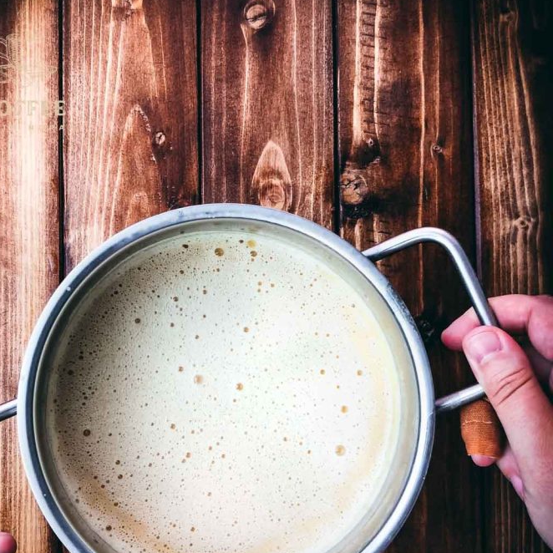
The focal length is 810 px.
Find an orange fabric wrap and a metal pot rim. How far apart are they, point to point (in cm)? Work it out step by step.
Orange fabric wrap: at (481, 429), depth ≈ 37.7 cm
Metal pot rim: at (75, 535), depth ≈ 34.7 cm
Gap across the image ≈ 18.8 cm
Depth gap = 37.7 - 34.7 = 3.0 cm
Straight-line distance = sqrt(gap across the image^2 + depth gap^2) = sqrt(18.8^2 + 3.0^2) = 19.0 cm
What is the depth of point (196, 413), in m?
0.381
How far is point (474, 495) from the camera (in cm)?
43.4
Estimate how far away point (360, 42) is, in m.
0.431
